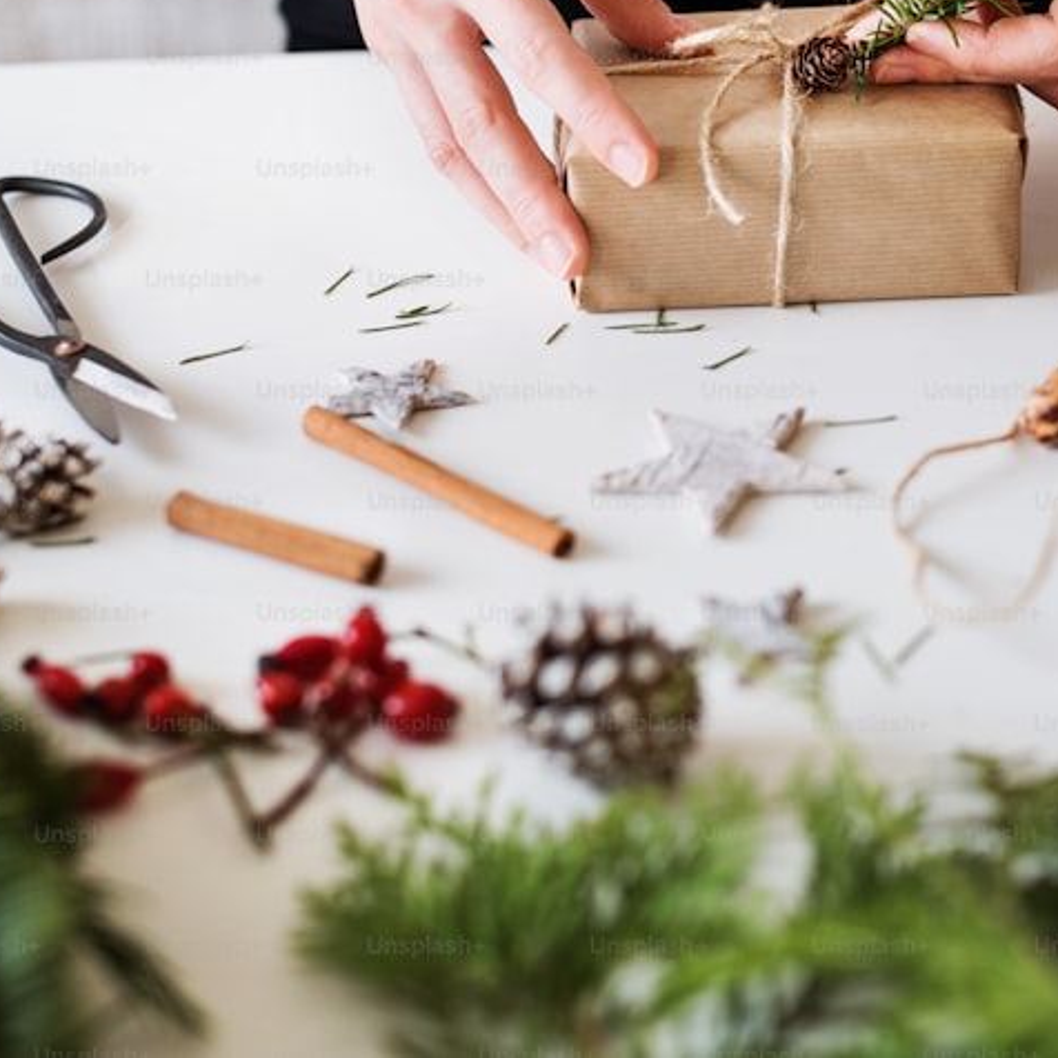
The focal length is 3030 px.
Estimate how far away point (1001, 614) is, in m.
0.847
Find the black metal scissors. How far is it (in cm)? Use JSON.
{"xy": [50, 347], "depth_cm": 96.0}
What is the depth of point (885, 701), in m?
0.818
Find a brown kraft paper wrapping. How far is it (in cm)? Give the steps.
Pixel: (843, 196)
Edge pixels: (563, 183), (1021, 187)
Size in pixels = sqrt((1021 - 563)^2 + (187 - 183)^2) = 458 px
Real size ≈ 14.9 cm
Distance from the camera = focal length * real size / size in pixels = 3030 * 14.9 / 458 = 98.6 cm
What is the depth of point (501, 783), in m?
0.796
